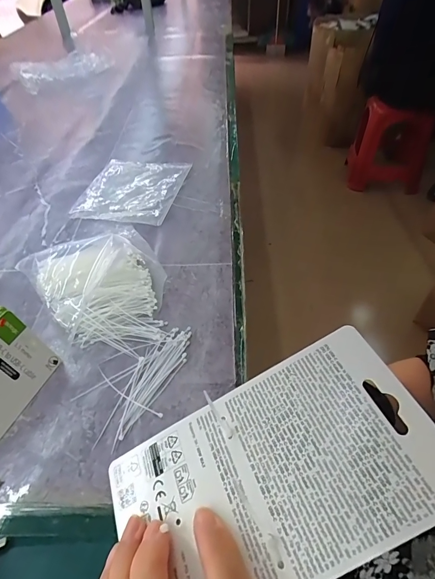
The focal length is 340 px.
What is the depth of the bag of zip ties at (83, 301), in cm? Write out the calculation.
Edge pixels: (17, 268), (163, 268)
True size ≈ 21.9 cm
Apparent size = 163 - 17 = 146 px
Distance from the camera = focal length · true size / apparent size = 340 · 21.9 / 146 = 51.0 cm
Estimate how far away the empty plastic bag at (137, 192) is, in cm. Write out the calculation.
Edge pixels: (70, 217), (191, 164)
True size ≈ 27.6 cm
Apparent size = √((191 - 70)² + (217 - 164)²) = 132 px
Distance from the camera = focal length · true size / apparent size = 340 · 27.6 / 132 = 71.1 cm
